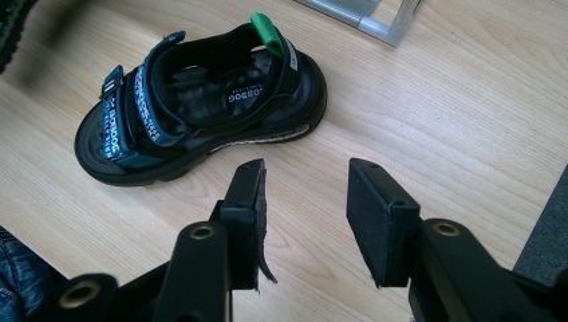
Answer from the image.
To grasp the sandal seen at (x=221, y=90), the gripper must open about 8.4 cm.
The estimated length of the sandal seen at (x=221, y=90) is 18.3 cm.
